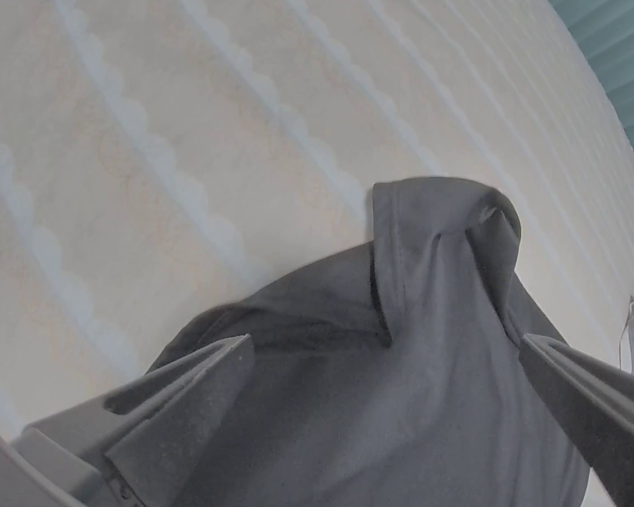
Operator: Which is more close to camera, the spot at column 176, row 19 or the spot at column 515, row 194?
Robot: The spot at column 176, row 19
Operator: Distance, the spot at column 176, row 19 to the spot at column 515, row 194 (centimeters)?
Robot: 33.4 centimetres
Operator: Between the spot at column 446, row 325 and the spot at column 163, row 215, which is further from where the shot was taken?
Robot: The spot at column 446, row 325
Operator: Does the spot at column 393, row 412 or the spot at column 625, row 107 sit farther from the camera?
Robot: The spot at column 625, row 107
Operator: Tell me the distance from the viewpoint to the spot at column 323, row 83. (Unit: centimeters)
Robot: 18.3 centimetres
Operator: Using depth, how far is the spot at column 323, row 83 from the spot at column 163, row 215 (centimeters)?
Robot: 13.5 centimetres
